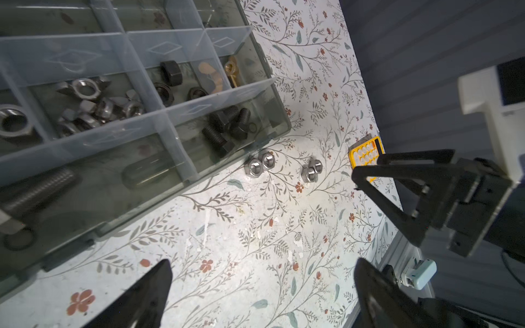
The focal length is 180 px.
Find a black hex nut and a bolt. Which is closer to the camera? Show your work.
Black hex nut: at (170, 69), depth ≈ 19.6 cm
Bolt: at (221, 145), depth ≈ 22.3 cm
Depths: 19.6 < 22.3
Closer to the camera: black hex nut
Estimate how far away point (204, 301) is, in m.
0.206
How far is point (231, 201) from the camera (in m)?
0.242
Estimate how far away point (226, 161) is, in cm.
24.3
